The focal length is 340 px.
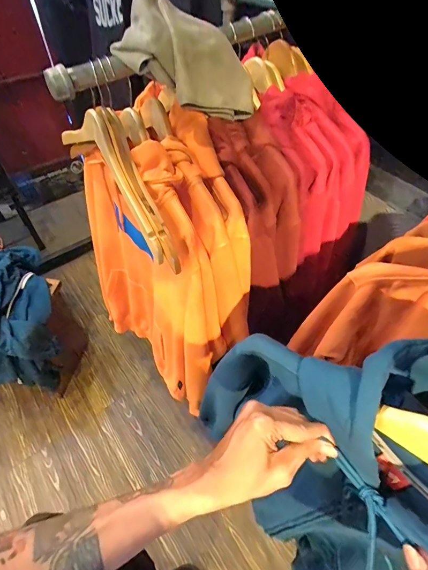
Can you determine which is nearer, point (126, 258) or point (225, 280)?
point (225, 280)

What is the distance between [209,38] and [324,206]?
40.1 centimetres

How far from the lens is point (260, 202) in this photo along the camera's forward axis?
62.7cm

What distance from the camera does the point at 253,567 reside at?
1.14 meters

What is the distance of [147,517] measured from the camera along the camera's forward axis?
31.4 cm

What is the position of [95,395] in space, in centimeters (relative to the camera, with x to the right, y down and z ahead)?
(-52.3, 48.5, 147.4)

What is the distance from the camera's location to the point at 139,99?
0.63 m

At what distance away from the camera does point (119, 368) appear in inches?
60.11

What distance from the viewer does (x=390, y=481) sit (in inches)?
14.03

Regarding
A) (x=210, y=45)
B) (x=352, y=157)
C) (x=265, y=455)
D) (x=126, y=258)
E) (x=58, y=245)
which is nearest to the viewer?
(x=265, y=455)

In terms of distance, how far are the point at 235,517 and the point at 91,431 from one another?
649mm

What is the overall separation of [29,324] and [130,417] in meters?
0.58

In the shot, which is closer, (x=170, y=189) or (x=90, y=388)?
(x=170, y=189)

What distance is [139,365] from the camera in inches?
59.82

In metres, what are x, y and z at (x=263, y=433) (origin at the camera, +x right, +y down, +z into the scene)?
(0.047, 0.140, 0.324)

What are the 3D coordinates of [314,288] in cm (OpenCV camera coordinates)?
(25.3, 0.9, 85.6)

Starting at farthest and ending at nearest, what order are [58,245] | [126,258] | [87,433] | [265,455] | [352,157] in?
1. [58,245]
2. [87,433]
3. [126,258]
4. [352,157]
5. [265,455]

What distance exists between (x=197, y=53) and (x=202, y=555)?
1.41m

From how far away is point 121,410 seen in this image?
1.44 m

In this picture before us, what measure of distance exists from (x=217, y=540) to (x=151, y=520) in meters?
1.09

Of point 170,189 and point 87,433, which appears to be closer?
point 170,189

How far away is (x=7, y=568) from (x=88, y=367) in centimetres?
131.6

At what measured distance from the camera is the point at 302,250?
2.554ft
